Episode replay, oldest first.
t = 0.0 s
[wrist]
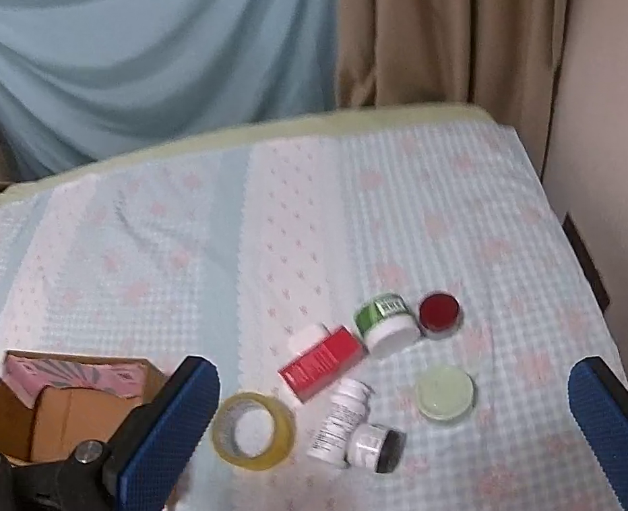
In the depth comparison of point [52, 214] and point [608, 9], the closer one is point [608, 9].
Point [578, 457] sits 36.1cm from the camera.
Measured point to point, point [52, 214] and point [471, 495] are 102.1cm apart.
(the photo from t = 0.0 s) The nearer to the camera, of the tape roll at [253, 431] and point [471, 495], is point [471, 495].
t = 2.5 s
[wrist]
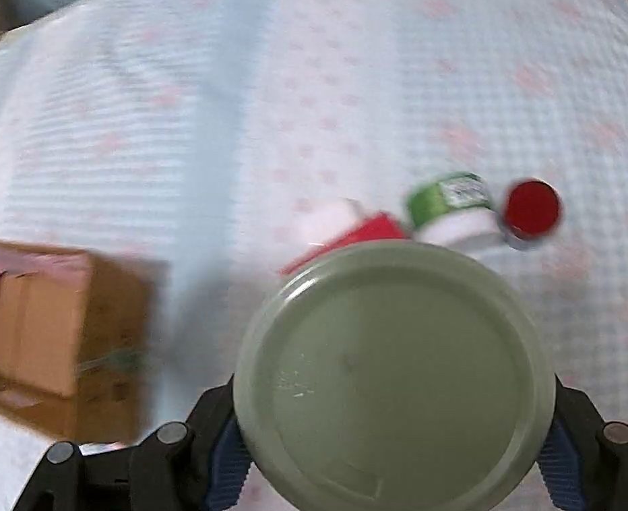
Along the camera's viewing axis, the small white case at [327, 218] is 37.2cm out.
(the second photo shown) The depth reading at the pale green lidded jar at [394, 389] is 9.2cm.
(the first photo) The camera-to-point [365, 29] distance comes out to 74.7cm.
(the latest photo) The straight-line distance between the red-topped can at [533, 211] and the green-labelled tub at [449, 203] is 7.7cm.
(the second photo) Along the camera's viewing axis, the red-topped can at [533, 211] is 29.6cm out.
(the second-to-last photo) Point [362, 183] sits 70.8cm from the camera.
